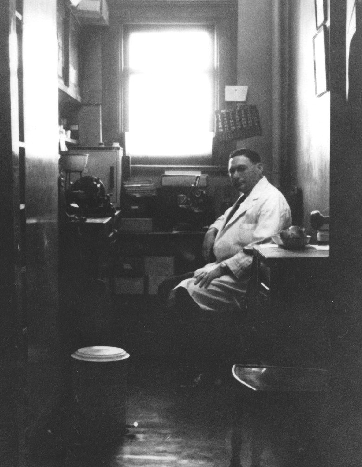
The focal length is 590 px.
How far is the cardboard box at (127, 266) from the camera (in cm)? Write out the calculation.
Endpoints: (114, 266), (144, 266)
True span ≈ 27.1 cm
Span in the image = 144 − 114 = 30 px
Depth = focal length × true span / span in the image = 590 × 27.1 / 30 = 533.0 cm
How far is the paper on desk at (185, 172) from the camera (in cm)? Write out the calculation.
Endpoints: (164, 172), (201, 173)
True span ≈ 37.2 cm
Span in the image = √((201 − 164)² + (173 − 172)²) = 37 px
Depth = focal length × true span / span in the image = 590 × 37.2 / 37 = 593.2 cm
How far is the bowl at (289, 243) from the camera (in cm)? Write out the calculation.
Endpoints: (271, 239), (310, 240)
True span ≈ 18.6 cm
Span in the image = √((310 − 271)² + (240 − 239)²) = 39 px
Depth = focal length × true span / span in the image = 590 × 18.6 / 39 = 281.4 cm
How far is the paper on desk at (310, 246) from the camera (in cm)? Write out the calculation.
Endpoints: (258, 245), (329, 247)
True span ≈ 35.1 cm
Span in the image = √((329 − 258)² + (247 − 245)²) = 71 px
Depth = focal length × true span / span in the image = 590 × 35.1 / 71 = 291.7 cm
